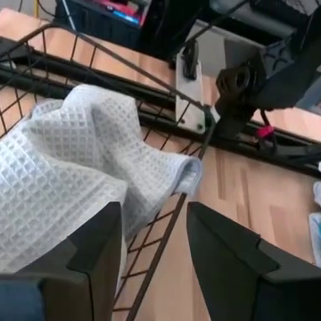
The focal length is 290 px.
**Question:** How far apart sideways are the gripper tips and the pale grey-white towel seen at (46, 178), and in what direction (inches)? Leave out the unit. Use signs: + is right.
**Answer:** -2.8

